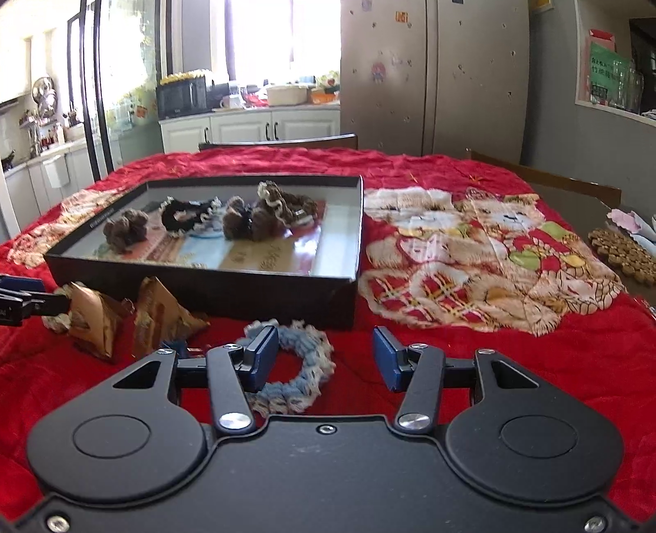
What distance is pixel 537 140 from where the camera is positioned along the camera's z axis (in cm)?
111.4

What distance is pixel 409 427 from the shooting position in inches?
2.09

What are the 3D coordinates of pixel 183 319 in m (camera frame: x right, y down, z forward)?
(-0.093, 0.040, 0.183)

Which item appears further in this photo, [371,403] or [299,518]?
[371,403]

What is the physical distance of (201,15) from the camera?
1683 mm

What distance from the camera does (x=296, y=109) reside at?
1.67m

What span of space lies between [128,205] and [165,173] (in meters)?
0.22

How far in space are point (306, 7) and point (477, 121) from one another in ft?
4.99

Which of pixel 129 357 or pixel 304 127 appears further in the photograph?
pixel 304 127

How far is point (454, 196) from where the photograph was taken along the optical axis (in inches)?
15.74

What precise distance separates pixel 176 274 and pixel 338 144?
2.060ft

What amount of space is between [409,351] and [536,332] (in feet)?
0.52

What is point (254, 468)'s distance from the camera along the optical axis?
1.68 inches

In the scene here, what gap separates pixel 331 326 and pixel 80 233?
0.31 m

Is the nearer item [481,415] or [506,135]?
[481,415]

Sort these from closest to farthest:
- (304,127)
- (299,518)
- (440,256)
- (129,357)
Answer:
(299,518) < (129,357) < (440,256) < (304,127)

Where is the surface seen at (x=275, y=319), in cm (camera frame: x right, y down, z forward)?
(-3.1, 3.8, 18.7)

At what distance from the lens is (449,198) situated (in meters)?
0.39

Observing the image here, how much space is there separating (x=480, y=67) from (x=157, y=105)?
6.868ft

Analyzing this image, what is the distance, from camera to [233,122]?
1.76 meters

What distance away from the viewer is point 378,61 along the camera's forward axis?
114.9cm

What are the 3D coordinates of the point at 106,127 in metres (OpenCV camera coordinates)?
(-1.400, -0.835, 1.444)

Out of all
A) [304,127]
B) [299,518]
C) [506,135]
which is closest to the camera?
[299,518]
